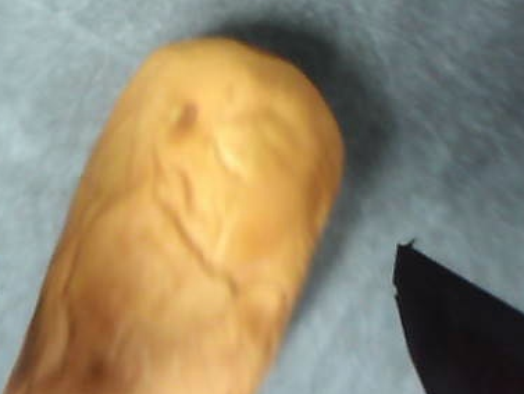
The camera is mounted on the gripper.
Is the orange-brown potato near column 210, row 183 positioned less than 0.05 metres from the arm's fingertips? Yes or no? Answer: yes
